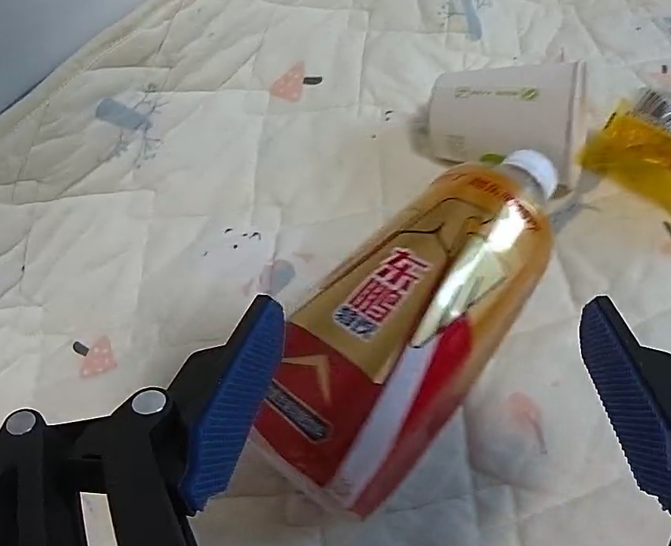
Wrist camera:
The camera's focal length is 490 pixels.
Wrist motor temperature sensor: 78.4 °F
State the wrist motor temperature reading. 78.4 °F
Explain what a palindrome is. A palindrome is a word or phrase that reads the same forwards and backwards, such as "level".
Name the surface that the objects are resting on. A cream quilted cloth with a printed pattern
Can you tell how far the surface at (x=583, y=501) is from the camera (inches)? 6.3 inches
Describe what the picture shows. A red-and-gold drink bottle with a white cap lies on a cream quilted cloth between two blue-padded gripper fingers, with a white paper cup and a yellow wrapper behind it.
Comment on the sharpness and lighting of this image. The image is fairly well lit but somewhat soft and blurry, with bright reflections on the shiny plastic.
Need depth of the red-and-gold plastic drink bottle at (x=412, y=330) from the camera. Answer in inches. 6.0 inches
